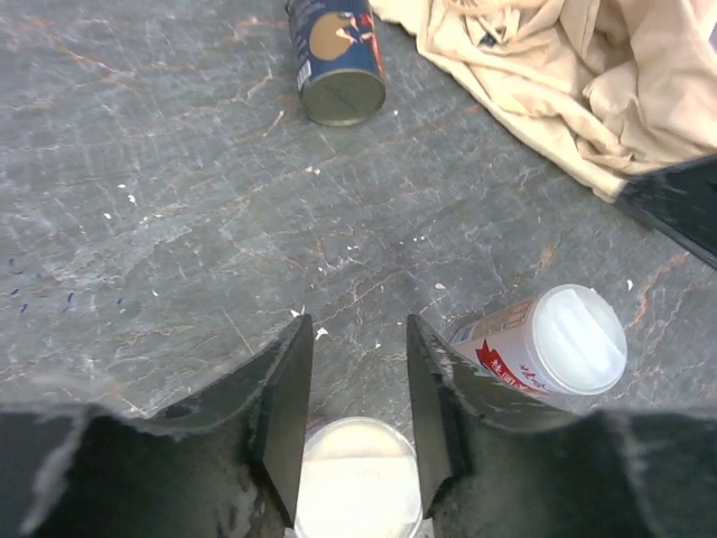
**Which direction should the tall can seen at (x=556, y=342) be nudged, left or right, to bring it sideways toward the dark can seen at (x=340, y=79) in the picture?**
left

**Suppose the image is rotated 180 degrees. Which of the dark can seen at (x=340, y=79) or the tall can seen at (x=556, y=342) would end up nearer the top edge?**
the tall can

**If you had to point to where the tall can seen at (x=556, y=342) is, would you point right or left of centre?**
right

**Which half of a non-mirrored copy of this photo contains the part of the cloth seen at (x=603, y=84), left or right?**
right

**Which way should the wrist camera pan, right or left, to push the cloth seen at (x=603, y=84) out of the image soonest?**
left

